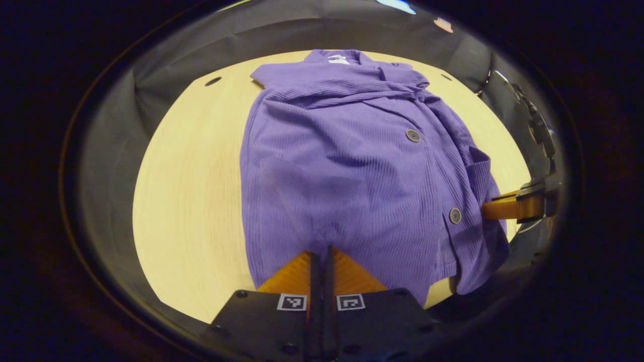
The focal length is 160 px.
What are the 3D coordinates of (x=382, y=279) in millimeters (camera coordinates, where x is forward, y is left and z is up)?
(130, -61, -110)

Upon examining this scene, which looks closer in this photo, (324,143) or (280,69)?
(324,143)

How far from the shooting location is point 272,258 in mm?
140

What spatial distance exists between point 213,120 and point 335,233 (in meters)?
0.305

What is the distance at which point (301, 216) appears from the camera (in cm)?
15.5

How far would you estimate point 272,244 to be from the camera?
0.477 ft

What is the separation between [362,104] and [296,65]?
188 mm

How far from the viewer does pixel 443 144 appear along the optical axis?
196 mm

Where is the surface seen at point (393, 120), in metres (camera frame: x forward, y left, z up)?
(0.207, -0.106, 0.109)

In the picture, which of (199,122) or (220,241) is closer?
(220,241)

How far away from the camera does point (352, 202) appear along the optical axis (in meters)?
0.163

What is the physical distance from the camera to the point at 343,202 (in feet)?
0.536

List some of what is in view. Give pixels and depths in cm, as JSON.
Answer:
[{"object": "garment", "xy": [352, 176], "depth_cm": 17.4}]

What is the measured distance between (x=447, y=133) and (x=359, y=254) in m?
0.252

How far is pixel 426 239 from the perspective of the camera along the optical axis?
142mm

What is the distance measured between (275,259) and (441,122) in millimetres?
352

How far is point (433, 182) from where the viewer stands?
0.547 ft

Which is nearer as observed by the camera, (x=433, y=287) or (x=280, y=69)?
(x=433, y=287)
